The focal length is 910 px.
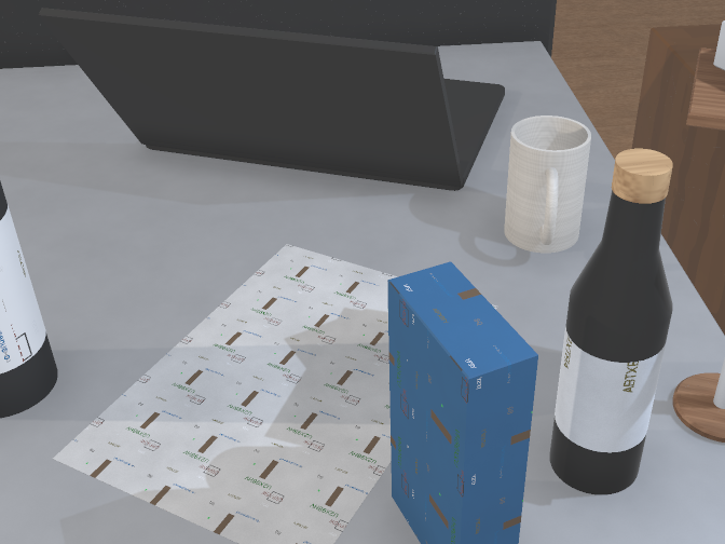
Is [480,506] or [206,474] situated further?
[206,474]

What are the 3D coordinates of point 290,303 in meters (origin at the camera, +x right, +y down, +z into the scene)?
(-0.060, 0.027, 0.771)

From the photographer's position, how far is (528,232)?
81.4 centimetres

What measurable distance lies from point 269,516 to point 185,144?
0.501 meters

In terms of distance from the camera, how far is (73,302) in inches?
30.80

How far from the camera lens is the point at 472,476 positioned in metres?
0.470

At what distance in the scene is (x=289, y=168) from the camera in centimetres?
96.1

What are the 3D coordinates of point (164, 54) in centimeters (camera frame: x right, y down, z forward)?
(-17.5, -19.2, 81.2)

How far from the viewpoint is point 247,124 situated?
0.897m

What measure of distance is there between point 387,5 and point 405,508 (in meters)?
0.787

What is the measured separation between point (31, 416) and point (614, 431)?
1.354 ft

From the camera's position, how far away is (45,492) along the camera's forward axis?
612 mm

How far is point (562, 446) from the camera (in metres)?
0.589

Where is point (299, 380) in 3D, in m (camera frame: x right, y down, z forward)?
(-0.048, 0.082, 0.693)

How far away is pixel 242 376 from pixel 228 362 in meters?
0.021

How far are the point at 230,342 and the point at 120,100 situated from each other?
12.75 inches

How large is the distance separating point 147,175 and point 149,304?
0.227m

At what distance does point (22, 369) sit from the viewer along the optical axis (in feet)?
2.166

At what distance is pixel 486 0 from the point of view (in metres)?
1.192
